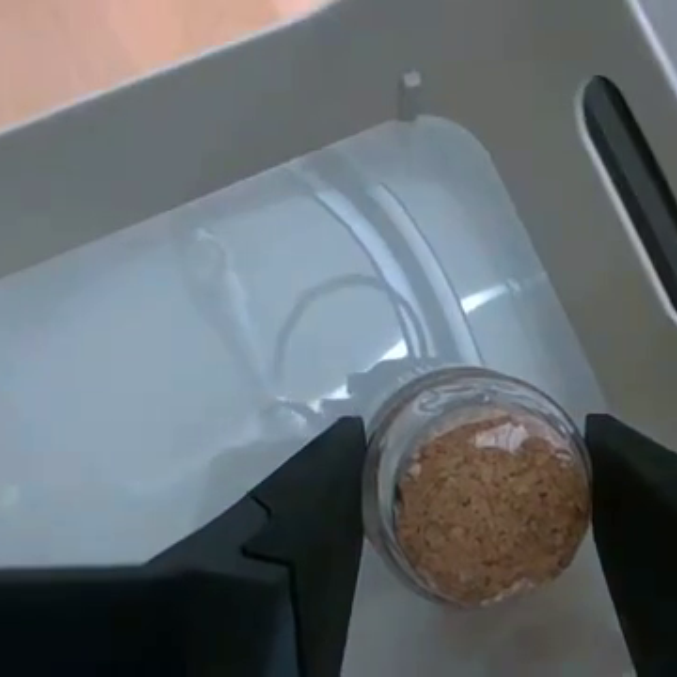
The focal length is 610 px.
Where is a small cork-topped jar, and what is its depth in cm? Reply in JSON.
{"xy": [476, 489], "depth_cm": 8.9}
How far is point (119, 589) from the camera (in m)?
0.04
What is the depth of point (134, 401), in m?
0.17
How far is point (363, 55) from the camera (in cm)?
14.6
